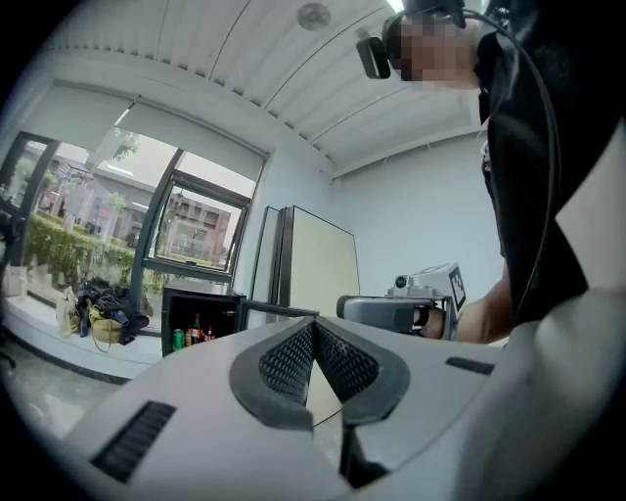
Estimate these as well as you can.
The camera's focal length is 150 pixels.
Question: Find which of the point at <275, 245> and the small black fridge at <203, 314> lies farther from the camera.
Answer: the point at <275, 245>

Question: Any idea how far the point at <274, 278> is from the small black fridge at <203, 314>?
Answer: 57 cm

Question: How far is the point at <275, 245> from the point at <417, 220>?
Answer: 136 cm

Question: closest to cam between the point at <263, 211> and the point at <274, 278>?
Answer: the point at <274, 278>

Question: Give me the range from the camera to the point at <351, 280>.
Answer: 146 cm

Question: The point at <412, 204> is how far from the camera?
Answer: 130 cm

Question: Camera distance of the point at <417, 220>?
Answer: 124 cm

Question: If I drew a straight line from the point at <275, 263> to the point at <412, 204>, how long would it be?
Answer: 144 cm

